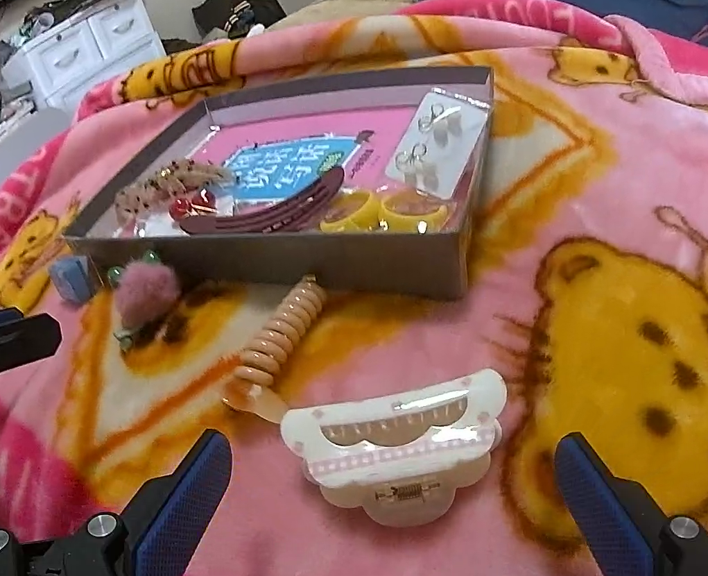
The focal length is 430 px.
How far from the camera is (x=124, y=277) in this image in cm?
22.2

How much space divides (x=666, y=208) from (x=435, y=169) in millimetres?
140

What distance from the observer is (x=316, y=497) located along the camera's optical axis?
0.465ft

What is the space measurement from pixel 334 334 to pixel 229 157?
24.3cm

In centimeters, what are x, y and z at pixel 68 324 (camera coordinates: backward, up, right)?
(-26.1, -2.2, -21.0)

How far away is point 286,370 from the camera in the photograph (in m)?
0.19

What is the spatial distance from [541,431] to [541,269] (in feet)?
0.29

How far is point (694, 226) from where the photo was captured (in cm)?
18.2

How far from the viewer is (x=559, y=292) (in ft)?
0.60

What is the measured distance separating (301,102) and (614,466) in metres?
0.39

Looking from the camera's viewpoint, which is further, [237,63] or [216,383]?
[237,63]

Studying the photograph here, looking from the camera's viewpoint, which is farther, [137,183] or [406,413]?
[137,183]

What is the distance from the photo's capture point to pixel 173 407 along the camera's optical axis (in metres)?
0.19

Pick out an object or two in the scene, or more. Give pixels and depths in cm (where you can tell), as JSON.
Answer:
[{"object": "fluffy pink hair clip", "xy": [146, 285], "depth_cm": 21.9}, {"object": "peach coil hair tie", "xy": [281, 338]}, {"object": "shallow grey box", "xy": [286, 264], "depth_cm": 21.5}]

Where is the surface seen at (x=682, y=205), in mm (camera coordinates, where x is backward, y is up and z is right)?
(-195, 55, 194)

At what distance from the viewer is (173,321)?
22.9cm

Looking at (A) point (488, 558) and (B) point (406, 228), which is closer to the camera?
(A) point (488, 558)

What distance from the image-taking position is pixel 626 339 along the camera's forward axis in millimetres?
152
